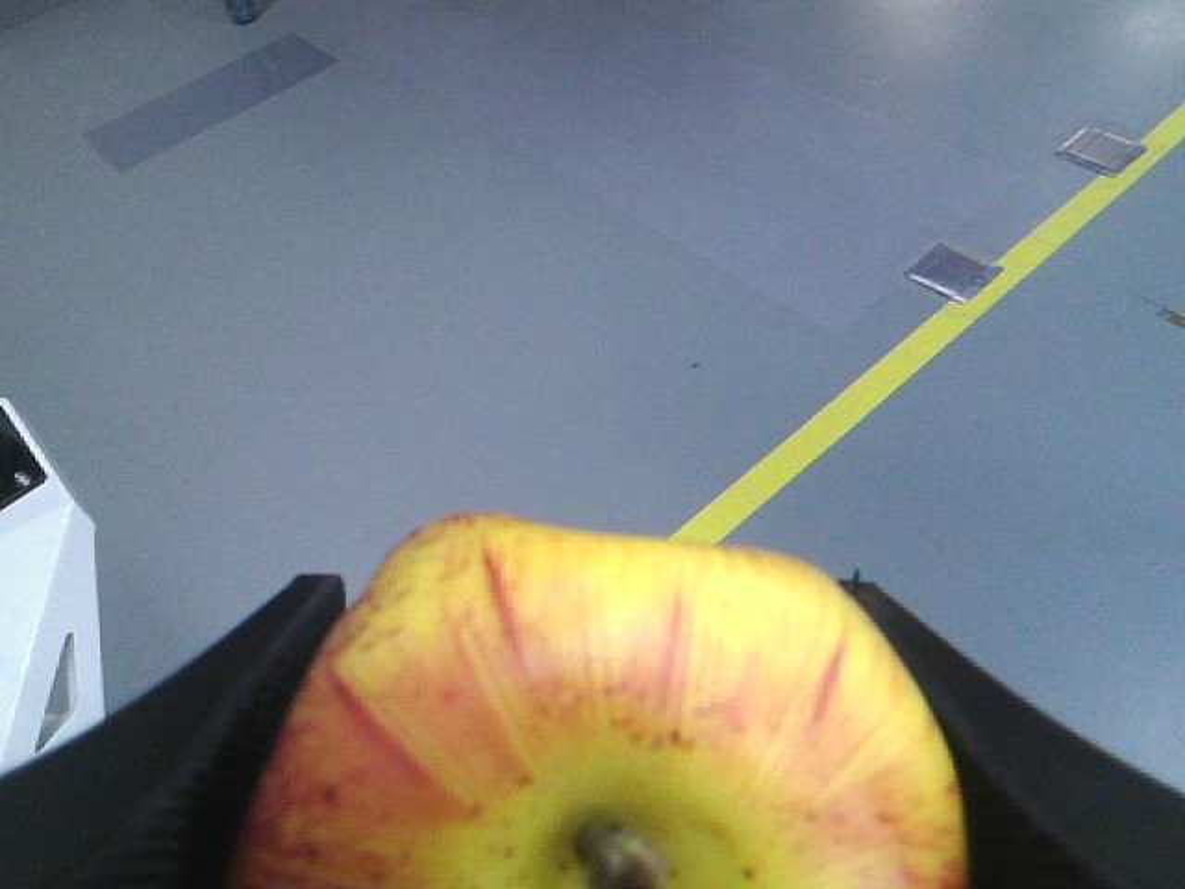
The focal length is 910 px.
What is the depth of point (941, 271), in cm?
158.6
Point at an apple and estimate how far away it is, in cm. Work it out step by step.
Position in the image: (545, 708)
Edge pixels: (295, 701), (924, 701)
Apparent span = 924 − 295 = 629 px
Actual span ≈ 6.2 cm
Distance = focal length × actual span ÷ apparent span = 910 × 6.2 ÷ 629 = 9.0 cm
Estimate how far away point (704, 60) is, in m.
2.14
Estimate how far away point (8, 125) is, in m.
2.36
